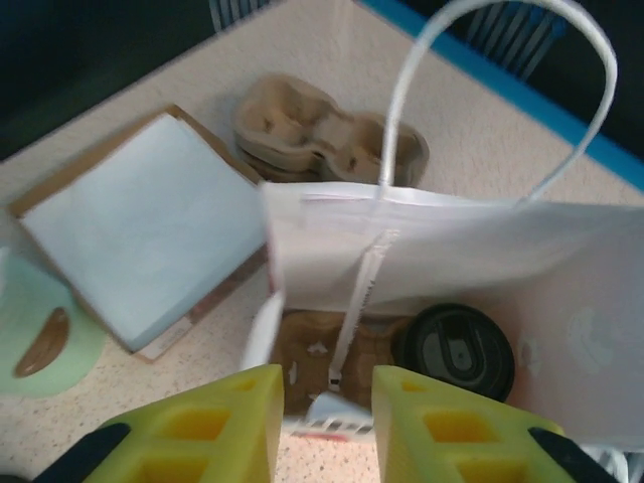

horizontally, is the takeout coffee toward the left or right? right
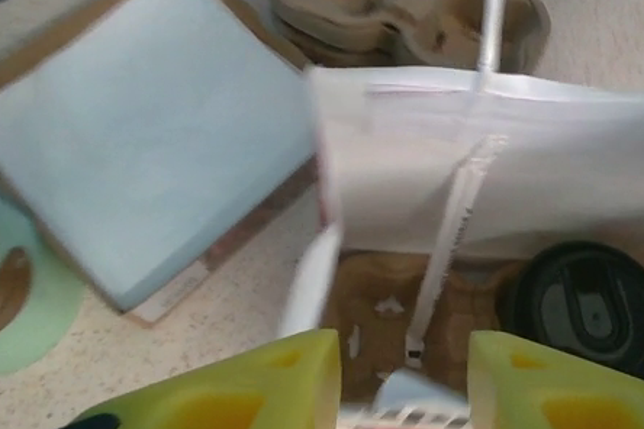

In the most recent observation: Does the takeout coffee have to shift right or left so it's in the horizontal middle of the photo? left
